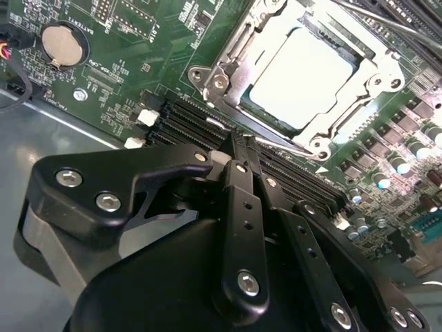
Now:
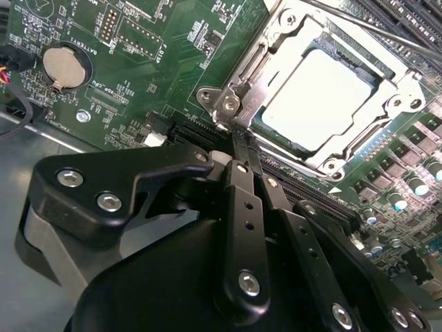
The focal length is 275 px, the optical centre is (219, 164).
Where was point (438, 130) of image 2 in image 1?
[417, 109]
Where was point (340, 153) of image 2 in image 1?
[326, 132]
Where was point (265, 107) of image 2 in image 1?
[253, 85]
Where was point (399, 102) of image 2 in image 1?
[379, 81]
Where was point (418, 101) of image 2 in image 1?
[398, 81]
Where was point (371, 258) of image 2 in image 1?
[358, 238]
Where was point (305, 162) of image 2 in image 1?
[292, 140]
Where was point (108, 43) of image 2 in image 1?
[104, 22]
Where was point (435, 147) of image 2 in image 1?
[415, 126]
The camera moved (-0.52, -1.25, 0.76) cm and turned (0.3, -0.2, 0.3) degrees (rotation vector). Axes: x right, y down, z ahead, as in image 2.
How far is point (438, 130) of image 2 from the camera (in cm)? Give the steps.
Match in image 1: (417, 109)
Lens distortion: small
With the camera's turn undone = (417, 109) rotated by (-0.3, 0.2, -0.3) degrees = (418, 109)
Parallax in y = 109 - 130 = -21 px
Pixels from centre = 109 - 164 = -55 px
Depth = (focal length * move down - pixels from centre * move ahead) / parallax = (275 * (-1.25) - (-55) * 0.76) / (-21) = (-343.75 - (-41.8)) / (-21) = -301.95 / (-21) = 14.4 cm
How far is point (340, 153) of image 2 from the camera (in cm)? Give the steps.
Match in image 1: (326, 132)
Lens distortion: small
With the camera's turn undone = (326, 132) rotated by (-0.3, 0.2, -0.3) degrees = (327, 133)
Parallax in y = 133 - 153 = -20 px
Pixels from centre = 133 - 164 = -31 px
Depth = (focal length * move down - pixels from centre * move ahead) / parallax = (275 * (-1.25) - (-31) * 0.76) / (-20) = (-343.75 - (-23.56)) / (-20) = -320.19 / (-20) = 16.0 cm
